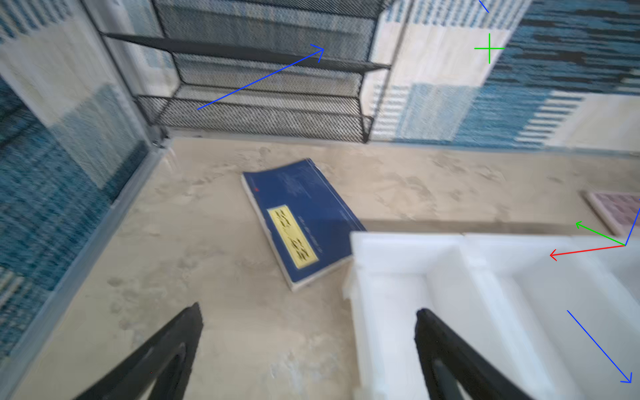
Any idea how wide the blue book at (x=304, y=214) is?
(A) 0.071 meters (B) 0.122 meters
B

